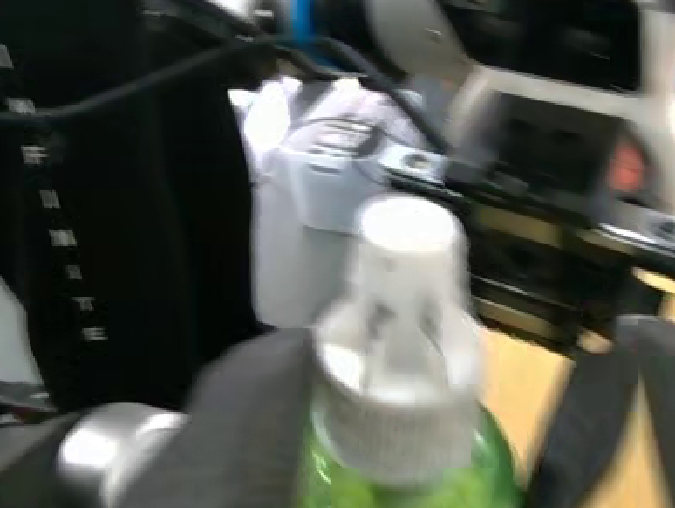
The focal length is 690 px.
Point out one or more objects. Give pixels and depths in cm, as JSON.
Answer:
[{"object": "white cap", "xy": [407, 274], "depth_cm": 9.1}]

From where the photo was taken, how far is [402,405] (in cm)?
9.5

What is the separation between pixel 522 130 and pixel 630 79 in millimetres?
26

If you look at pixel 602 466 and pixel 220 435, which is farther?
pixel 602 466

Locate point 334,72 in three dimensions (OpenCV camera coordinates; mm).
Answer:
(-1, -79, 303)

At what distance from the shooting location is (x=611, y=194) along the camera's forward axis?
14.0 centimetres

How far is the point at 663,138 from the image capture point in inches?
6.10

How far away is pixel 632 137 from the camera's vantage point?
0.503 feet

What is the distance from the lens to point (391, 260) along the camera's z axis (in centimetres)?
9.1

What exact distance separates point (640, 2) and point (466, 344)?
0.064m

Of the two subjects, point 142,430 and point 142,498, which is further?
point 142,430

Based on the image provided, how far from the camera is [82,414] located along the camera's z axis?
1.353 feet

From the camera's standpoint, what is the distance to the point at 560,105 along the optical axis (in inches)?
6.14

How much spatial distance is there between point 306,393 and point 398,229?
0.99 inches

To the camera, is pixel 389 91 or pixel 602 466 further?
pixel 389 91

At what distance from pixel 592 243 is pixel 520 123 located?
3.4 centimetres

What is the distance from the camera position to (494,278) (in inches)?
6.39

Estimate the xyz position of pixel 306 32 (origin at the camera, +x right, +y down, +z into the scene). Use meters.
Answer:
(-0.013, -0.092, 0.289)
